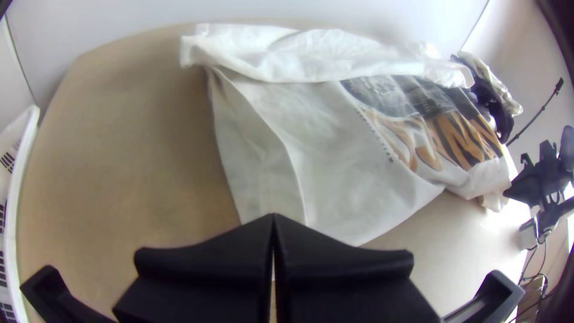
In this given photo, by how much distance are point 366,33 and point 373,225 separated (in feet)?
2.22

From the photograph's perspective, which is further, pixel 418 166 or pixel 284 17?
pixel 284 17

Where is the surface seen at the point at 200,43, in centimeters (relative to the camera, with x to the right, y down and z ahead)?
(-6.5, -11.0, 15.4)

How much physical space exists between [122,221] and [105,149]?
8.3 centimetres

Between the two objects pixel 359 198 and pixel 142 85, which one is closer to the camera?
pixel 359 198

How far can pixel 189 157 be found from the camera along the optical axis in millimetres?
174

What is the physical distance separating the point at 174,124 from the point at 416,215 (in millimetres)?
271

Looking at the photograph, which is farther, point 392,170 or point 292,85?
point 292,85

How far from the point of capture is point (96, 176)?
14.7 centimetres

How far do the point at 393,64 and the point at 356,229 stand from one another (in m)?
0.30

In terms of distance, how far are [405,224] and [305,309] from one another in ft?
0.61

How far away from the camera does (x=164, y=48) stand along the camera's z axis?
0.839ft

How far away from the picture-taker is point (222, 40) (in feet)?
0.74

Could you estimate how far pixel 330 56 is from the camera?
0.862 feet

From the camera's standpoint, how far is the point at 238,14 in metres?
0.41

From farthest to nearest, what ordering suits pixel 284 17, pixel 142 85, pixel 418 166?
pixel 284 17
pixel 142 85
pixel 418 166

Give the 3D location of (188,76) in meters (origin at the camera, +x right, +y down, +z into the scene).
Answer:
(-0.105, -0.112, 0.227)

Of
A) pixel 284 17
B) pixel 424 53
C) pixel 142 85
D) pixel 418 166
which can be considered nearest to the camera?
pixel 418 166

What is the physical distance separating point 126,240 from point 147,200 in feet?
0.13

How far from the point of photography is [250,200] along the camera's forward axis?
144mm

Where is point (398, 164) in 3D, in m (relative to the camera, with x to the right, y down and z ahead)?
(0.119, -0.001, 0.169)

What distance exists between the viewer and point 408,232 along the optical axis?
0.550 feet

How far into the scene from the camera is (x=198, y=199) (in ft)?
0.52
